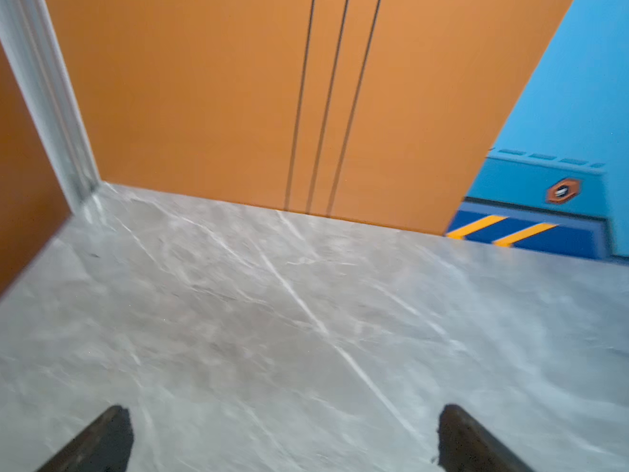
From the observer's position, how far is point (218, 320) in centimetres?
37.1

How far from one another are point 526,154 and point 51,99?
66.4 centimetres

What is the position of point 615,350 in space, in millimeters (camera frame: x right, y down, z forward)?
(382, 137, 446)

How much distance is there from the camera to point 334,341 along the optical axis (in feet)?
1.249

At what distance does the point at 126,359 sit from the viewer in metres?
0.320

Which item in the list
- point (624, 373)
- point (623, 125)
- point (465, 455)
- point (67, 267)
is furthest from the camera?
point (623, 125)

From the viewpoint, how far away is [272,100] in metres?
0.440

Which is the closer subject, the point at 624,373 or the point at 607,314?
the point at 624,373

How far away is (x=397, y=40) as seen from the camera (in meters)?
0.396

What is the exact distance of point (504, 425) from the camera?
35.0 cm

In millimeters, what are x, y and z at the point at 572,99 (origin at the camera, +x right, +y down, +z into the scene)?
(325, -161, 442)

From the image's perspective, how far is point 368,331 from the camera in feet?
1.305

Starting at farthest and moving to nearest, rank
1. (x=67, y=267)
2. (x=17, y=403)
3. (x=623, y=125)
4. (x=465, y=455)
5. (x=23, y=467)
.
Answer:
(x=623, y=125)
(x=67, y=267)
(x=17, y=403)
(x=23, y=467)
(x=465, y=455)

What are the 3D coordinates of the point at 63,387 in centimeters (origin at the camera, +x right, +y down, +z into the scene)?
(-24.7, 14.0, 29.1)

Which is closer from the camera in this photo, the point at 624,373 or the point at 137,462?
the point at 137,462

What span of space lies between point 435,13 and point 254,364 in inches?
16.46

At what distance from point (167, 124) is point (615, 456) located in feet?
2.122

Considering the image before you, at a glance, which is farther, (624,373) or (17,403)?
(624,373)

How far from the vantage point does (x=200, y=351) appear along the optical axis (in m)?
0.342

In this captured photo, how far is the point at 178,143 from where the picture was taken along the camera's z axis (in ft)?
1.575

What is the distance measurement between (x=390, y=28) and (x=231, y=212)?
31.5cm

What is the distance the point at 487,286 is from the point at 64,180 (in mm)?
648

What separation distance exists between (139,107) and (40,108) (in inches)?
4.81
